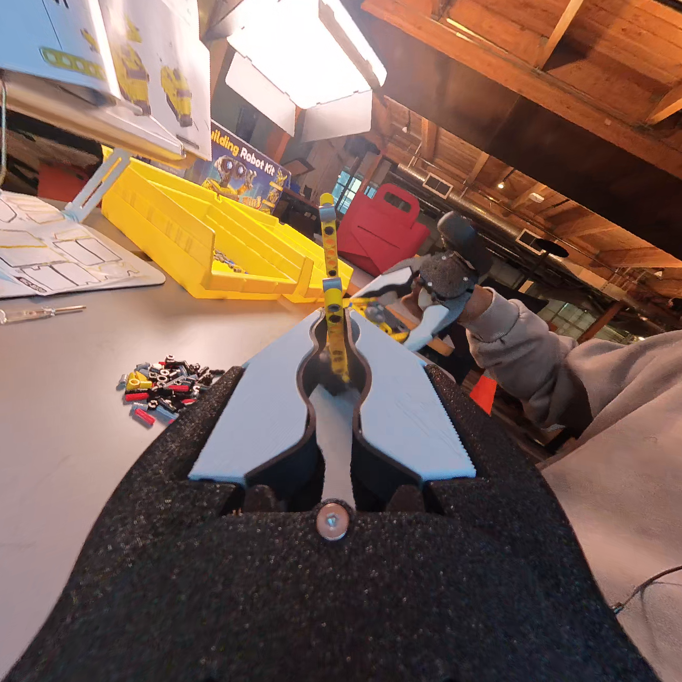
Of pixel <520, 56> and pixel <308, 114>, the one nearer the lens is pixel <308, 114>.
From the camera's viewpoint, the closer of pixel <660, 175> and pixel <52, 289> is pixel <52, 289>.
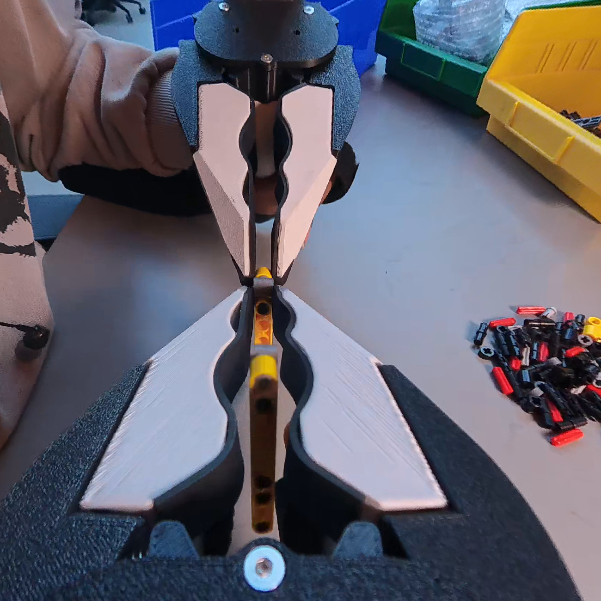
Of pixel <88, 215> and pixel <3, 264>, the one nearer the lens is pixel <3, 264>.
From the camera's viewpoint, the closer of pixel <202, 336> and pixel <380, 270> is pixel <202, 336>.
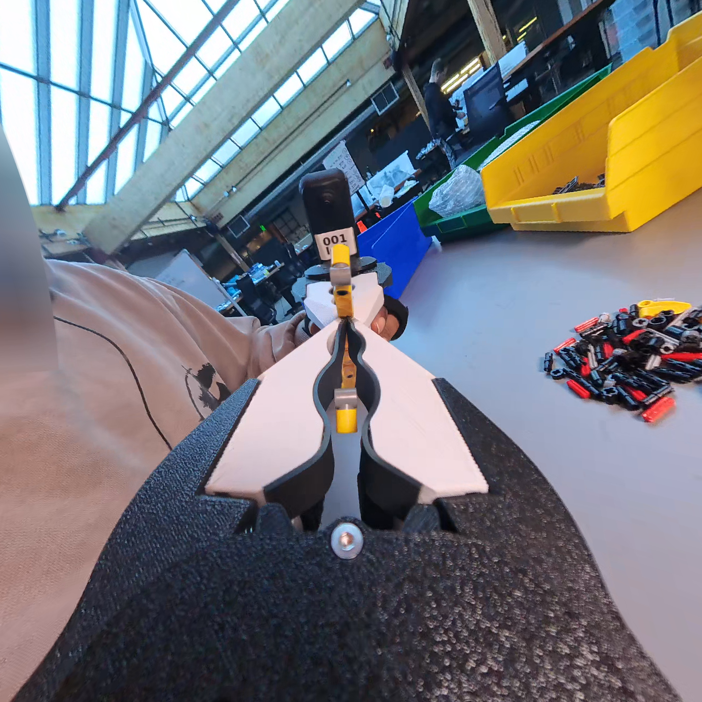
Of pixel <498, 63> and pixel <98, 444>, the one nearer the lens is pixel <98, 444>.
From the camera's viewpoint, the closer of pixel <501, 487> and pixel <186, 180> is pixel <501, 487>.
